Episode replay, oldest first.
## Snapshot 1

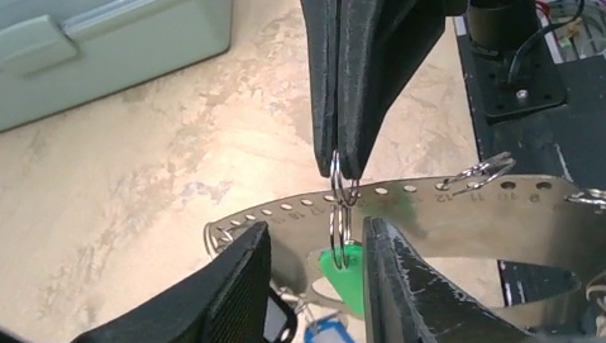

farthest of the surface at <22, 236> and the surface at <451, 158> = The surface at <22, 236>
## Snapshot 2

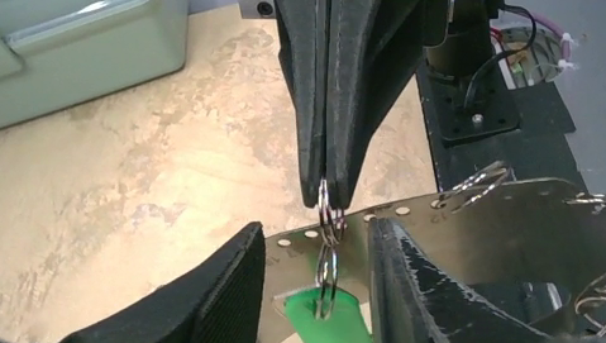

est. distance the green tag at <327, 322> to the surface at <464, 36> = 14.1 in
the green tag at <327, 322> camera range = 6.2 in
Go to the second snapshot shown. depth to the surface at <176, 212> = 20.8 in
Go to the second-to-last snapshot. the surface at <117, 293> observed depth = 20.0 in
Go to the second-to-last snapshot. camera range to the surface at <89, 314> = 19.9 in
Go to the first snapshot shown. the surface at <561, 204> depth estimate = 6.2 in
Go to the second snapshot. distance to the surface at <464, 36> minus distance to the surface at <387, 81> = 11.0 in
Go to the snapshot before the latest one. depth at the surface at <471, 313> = 3.4 in
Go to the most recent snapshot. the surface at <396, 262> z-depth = 4.5 in
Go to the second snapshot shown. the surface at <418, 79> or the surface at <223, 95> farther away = The surface at <223, 95>
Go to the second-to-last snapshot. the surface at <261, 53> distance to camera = 26.0 in
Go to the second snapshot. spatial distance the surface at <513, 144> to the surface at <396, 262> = 14.7 in
